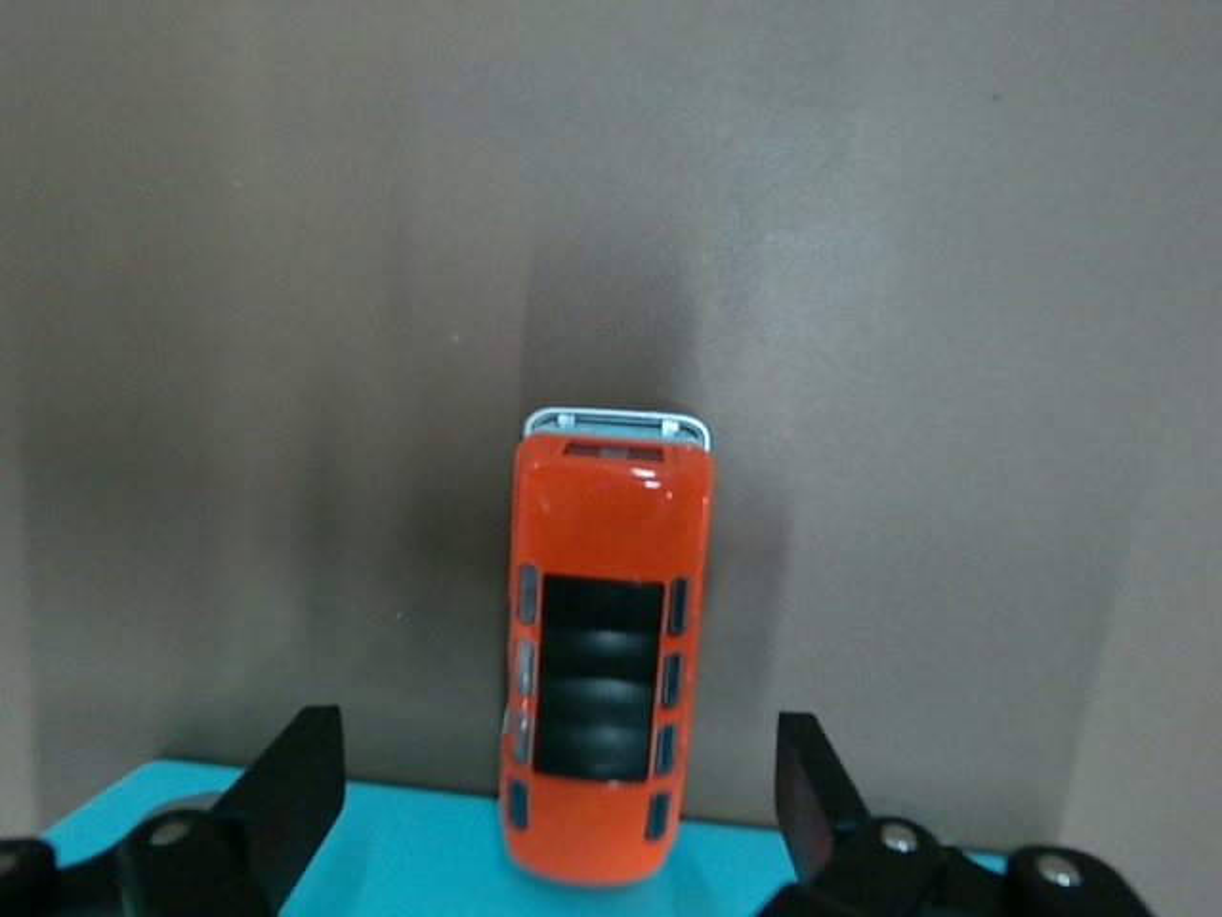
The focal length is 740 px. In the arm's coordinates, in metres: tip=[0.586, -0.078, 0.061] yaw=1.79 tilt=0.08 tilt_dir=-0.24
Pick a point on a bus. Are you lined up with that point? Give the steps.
Bus: pixel (602, 652)
Going straight down, the gripper lands at: (571, 705)
Error right in the image ≈ 0.007 m
Error up in the image ≈ 0.014 m
Image right, in the arm's axes = (cos(yaw), sin(yaw)) = (cos(1.79), sin(1.79)) = (-0.217, 0.976)
Image up, in the arm's axes = (-sin(yaw), cos(yaw)) = (-0.976, -0.217)
Move = error right × image right + error up × image up = 0.007 × (-0.217, 0.976) + 0.014 × (-0.976, -0.217) = (-0.015, 0.004) m
Goal = tip + move = (0.586, -0.078) + (-0.015, 0.004) = (0.571, -0.074) m
Length of the move = √((-0.015)² + 0.004²) = 0.016 m
Lined up (within 0.02 m)? 0.016 < 0.02, so yes
